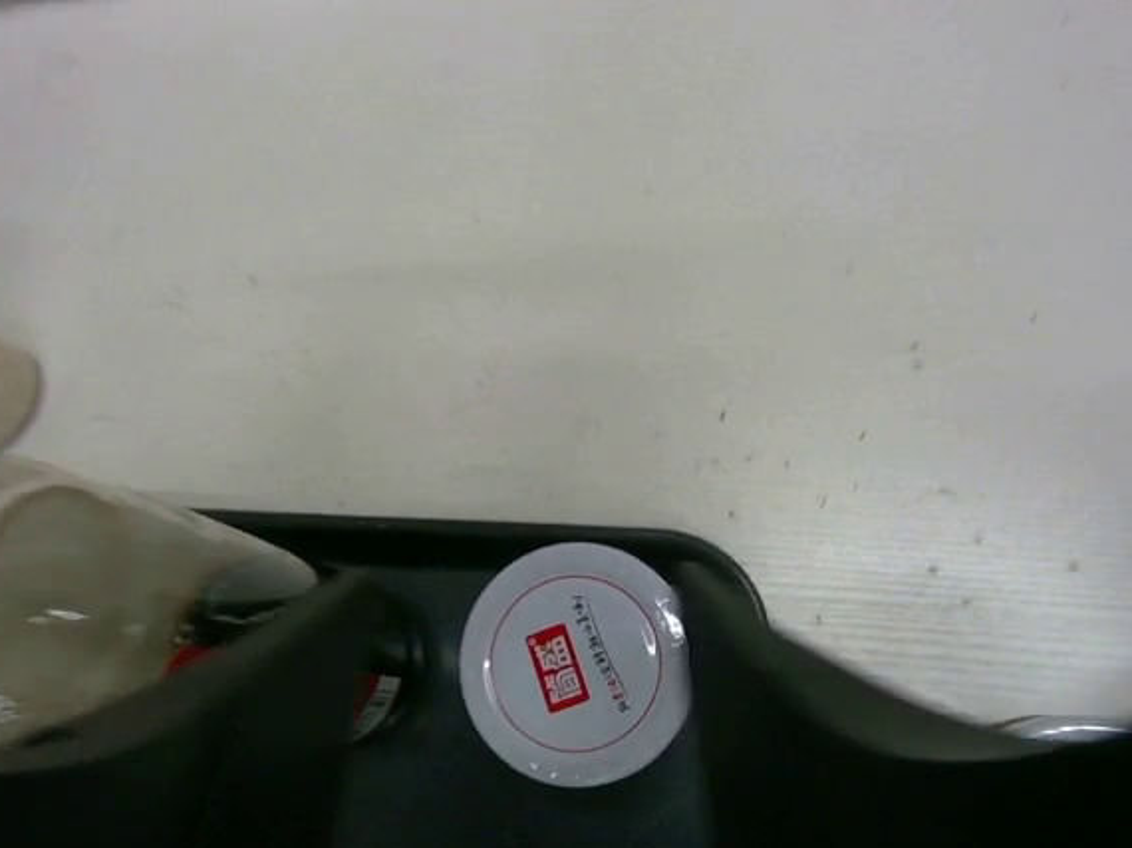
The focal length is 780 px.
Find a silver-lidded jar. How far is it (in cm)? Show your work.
Location: (574, 662)
Endpoints: (575, 543), (575, 787)
Span in the image = 787 - 543 = 244 px
True span ~ 6.1 cm
Depth = focal length * true span / span in the image = 780 * 6.1 / 244 = 19.5 cm
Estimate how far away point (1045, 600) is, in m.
0.27
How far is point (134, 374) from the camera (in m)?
0.38
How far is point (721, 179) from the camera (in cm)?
34.1
